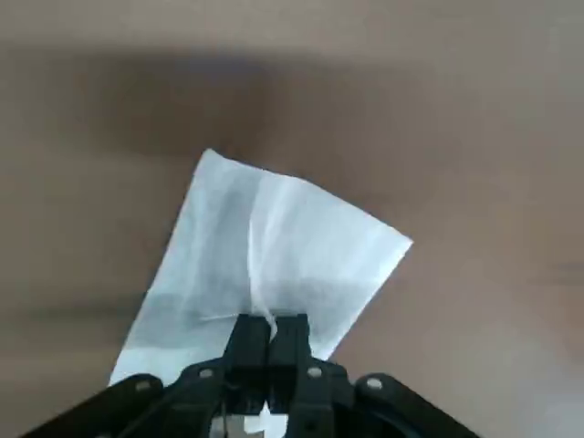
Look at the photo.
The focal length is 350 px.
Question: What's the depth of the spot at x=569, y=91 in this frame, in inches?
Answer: The spot at x=569, y=91 sits about 5.7 in away.

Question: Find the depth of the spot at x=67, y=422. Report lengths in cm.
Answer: About 8.0 cm.

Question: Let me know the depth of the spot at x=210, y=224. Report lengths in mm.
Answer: It's 146 mm away.

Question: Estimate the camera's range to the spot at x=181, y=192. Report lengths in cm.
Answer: That's 13.6 cm.

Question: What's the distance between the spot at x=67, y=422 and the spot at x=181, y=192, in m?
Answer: I'd say 0.080 m.

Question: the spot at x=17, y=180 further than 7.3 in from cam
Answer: nope

